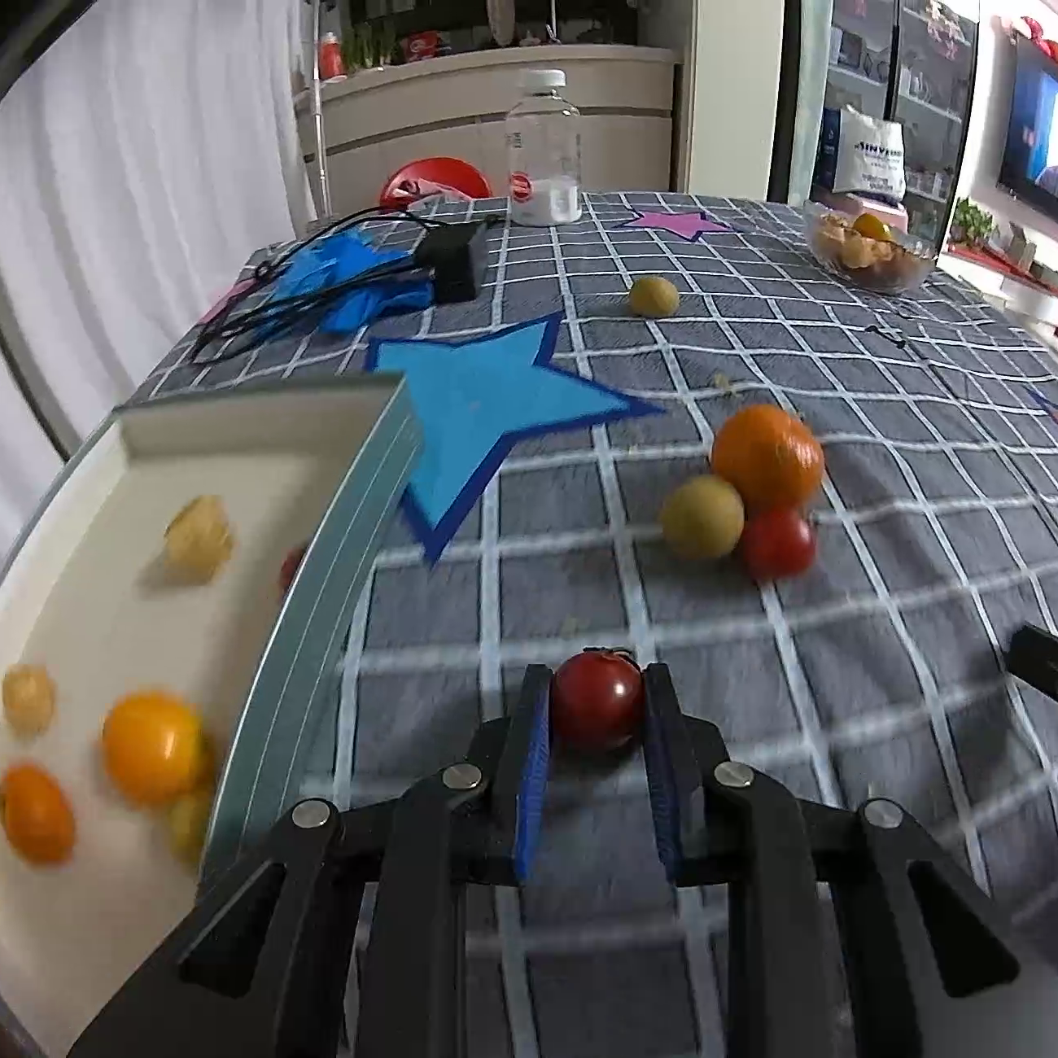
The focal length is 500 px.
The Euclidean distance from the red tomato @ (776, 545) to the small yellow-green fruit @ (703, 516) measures 24 mm.
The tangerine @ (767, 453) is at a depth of 147 mm.
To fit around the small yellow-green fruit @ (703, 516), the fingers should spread 25 mm.
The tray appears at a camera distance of 182 mm.
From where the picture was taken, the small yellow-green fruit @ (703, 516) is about 141 mm away.
